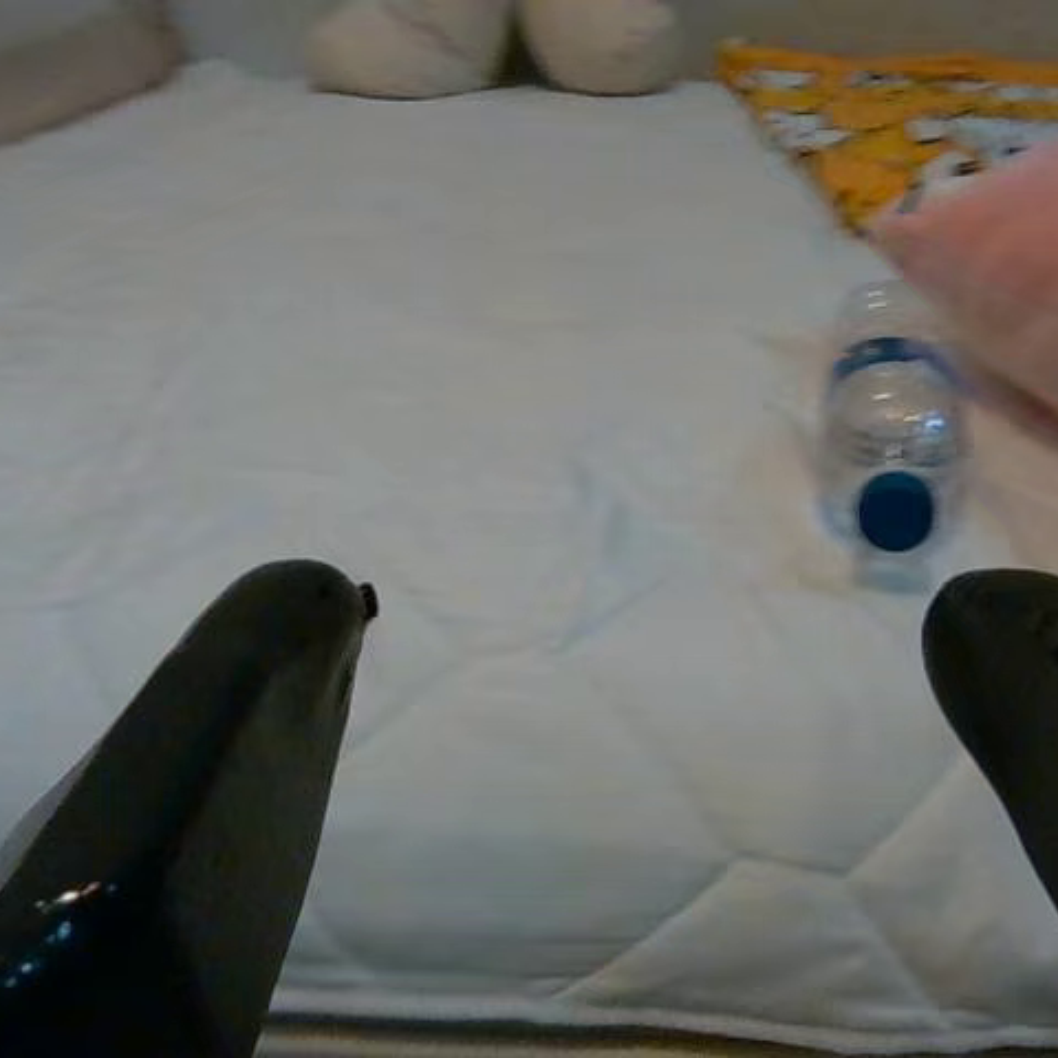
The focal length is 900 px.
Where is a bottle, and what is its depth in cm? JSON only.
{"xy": [891, 452], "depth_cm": 36.1}
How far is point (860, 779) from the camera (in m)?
0.303
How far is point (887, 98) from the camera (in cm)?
109.5
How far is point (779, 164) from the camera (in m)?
0.878
